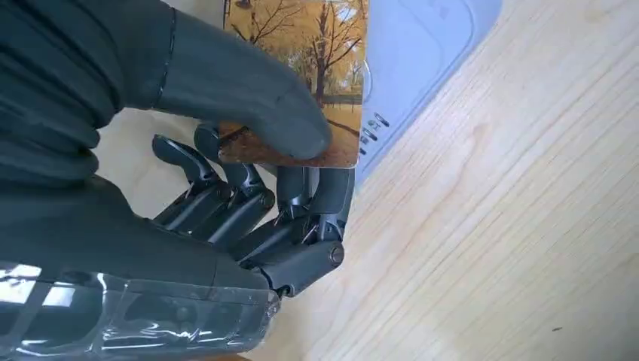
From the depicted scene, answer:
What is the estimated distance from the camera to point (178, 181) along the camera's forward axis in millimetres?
218

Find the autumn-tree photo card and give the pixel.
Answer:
(301, 71)
